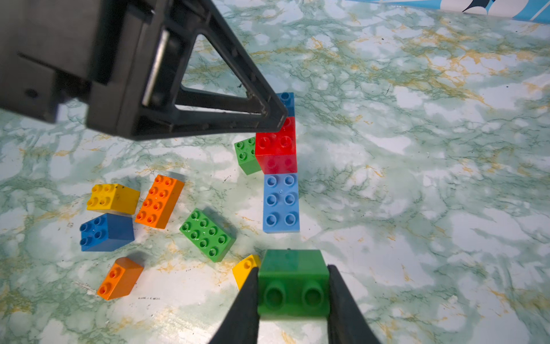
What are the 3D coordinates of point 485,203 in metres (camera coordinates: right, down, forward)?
(0.259, 0.043, 0.249)

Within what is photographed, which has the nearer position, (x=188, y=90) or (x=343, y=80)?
(x=188, y=90)

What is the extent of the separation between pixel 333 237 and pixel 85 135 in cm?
42.3

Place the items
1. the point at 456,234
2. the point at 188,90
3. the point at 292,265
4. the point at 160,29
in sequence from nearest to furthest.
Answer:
the point at 160,29 < the point at 292,265 < the point at 188,90 < the point at 456,234

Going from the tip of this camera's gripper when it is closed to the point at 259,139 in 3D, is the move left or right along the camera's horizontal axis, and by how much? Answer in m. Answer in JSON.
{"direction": "left", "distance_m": 0.020}

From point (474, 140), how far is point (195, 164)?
0.414 meters

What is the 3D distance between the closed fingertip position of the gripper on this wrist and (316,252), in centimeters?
2.0

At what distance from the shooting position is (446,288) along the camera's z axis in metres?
0.218

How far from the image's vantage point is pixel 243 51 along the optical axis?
0.093 m

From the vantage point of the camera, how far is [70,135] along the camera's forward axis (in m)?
0.320

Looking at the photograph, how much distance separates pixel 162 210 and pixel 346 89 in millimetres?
324

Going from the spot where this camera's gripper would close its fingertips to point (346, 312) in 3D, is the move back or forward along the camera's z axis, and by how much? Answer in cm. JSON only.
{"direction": "back", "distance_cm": 2.9}

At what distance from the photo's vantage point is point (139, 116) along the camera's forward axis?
7.6 cm

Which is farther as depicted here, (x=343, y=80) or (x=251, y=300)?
(x=343, y=80)

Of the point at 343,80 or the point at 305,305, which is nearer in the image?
the point at 305,305

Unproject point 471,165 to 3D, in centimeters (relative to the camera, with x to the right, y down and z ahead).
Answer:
(25.8, -0.3, 26.7)

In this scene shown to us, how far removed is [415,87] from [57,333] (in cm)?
57.4

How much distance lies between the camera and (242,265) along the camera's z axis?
0.688ft

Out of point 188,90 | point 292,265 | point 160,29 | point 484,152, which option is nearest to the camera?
point 160,29

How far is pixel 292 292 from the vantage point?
82 millimetres

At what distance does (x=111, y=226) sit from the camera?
0.750ft

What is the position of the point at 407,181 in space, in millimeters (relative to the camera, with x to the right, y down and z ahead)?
(166, 17, 264)

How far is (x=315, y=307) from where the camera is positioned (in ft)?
0.261

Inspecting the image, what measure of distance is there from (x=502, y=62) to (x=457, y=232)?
31.0 centimetres

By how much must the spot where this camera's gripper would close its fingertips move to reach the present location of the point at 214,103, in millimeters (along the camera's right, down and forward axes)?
(-50, -92, 36)

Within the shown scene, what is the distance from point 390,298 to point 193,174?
0.963 ft

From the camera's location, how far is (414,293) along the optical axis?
0.218m
